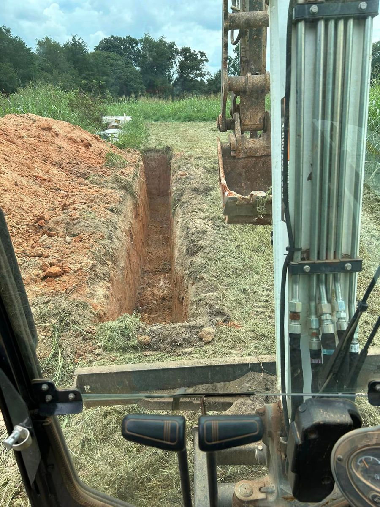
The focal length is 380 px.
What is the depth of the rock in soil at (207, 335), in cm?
404.3
